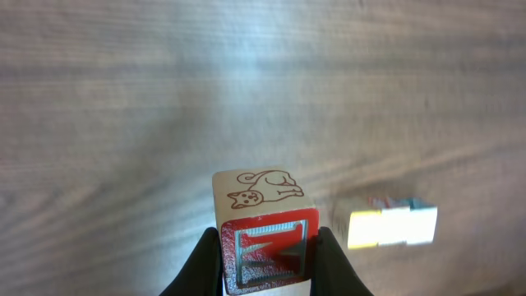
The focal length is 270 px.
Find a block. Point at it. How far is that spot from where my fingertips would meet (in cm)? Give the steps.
Where the fingertips would meet: pixel (261, 243), depth ≈ 9.5 cm
Block: pixel (267, 217), depth ≈ 7.9 cm
Ahead = object depth - fingertip depth = 7.9 - 9.5 = -1.6 cm
Right of the fingertips ≈ 0.2 cm
Down from the fingertips ≈ -1.3 cm
Straight-line distance = sqrt(ahead^2 + right^2 + down^2) = sqrt((-1.6)^2 + 0.2^2 + (-1.3)^2) = 2.1 cm
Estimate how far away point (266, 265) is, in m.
0.084
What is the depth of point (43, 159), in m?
0.197
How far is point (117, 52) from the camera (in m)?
0.191
